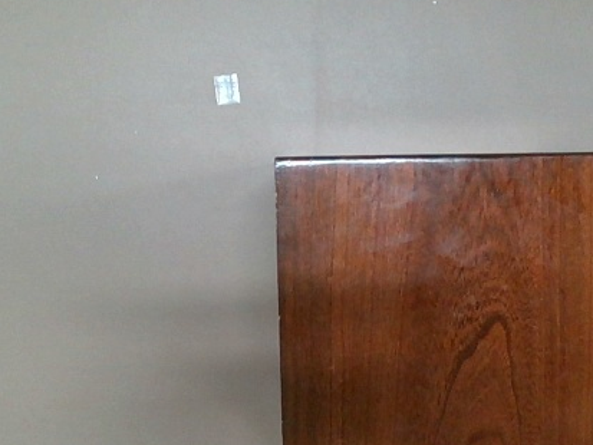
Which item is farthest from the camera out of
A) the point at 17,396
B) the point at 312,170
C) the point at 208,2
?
the point at 17,396

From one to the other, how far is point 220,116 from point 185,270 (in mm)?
167

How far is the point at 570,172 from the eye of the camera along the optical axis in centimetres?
38.5

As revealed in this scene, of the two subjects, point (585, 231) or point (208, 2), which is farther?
point (208, 2)

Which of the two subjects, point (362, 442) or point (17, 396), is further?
point (17, 396)

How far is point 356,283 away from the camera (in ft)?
1.286

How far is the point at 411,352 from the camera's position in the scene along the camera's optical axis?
0.397 metres

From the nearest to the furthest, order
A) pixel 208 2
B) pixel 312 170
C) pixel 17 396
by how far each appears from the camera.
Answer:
pixel 312 170
pixel 208 2
pixel 17 396

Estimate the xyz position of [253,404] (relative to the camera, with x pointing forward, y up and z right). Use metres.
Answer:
(0.614, -0.205, -0.048)

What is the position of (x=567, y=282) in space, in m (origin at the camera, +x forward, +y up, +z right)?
(0.392, -0.043, 0.194)

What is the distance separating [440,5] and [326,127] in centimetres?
16.7

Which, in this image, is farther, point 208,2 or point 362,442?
point 208,2

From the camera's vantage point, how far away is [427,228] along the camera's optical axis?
38.8 cm

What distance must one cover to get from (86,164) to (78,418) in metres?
0.285

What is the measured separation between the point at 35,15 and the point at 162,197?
223 mm

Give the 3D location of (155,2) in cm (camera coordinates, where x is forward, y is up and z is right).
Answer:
(57.8, 22.2, -14.2)

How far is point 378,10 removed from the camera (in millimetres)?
577

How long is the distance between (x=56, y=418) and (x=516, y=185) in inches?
21.34

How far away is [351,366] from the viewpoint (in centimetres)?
39.8

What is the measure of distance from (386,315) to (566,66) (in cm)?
36.3

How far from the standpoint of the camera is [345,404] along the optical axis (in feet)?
1.313

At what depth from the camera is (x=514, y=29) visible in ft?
1.894

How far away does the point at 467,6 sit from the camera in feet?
1.890
